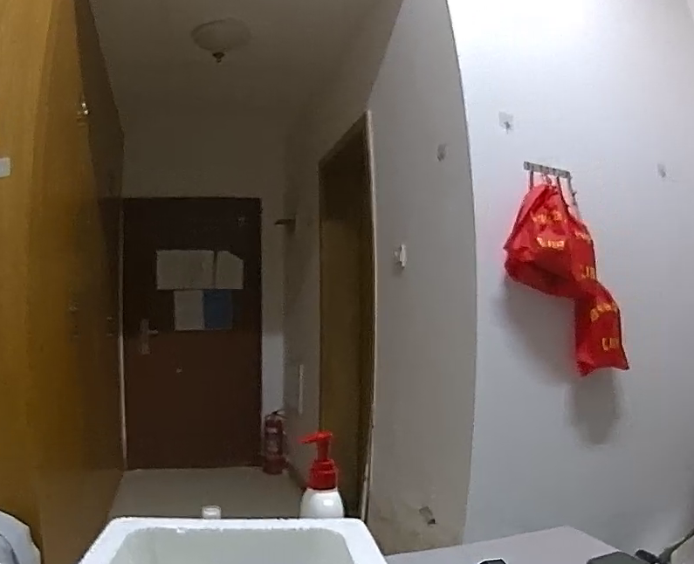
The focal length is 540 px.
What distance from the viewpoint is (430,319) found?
1850 mm

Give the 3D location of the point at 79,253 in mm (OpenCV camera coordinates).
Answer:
(-1100, -158, 2059)

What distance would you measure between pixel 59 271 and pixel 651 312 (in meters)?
2.170

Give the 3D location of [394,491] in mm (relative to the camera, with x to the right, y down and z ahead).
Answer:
(205, 811, 2013)

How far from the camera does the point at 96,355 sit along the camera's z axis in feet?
8.336

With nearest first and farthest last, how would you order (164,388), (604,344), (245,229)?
(604,344) → (164,388) → (245,229)

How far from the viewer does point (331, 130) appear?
3002 mm

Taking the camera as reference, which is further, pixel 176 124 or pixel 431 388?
pixel 176 124

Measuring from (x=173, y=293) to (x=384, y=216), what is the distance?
215.9cm

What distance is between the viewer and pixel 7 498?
3.917 feet

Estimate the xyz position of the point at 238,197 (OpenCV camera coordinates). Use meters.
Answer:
(-0.803, -0.662, 4.063)

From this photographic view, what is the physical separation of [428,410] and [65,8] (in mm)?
1915

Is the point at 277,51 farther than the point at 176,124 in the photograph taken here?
No

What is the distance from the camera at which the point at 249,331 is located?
157.01 inches

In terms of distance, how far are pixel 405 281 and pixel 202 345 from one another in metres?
2.266

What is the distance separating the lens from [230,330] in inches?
155.16

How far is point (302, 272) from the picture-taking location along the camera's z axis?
3.525 metres

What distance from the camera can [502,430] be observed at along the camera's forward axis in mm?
1563

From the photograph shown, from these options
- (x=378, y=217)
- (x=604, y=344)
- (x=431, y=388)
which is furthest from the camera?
(x=378, y=217)

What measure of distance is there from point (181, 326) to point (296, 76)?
197.9 centimetres

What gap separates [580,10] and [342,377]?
227.0 centimetres

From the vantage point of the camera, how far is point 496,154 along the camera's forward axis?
1.651 m

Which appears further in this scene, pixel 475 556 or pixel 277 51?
pixel 277 51
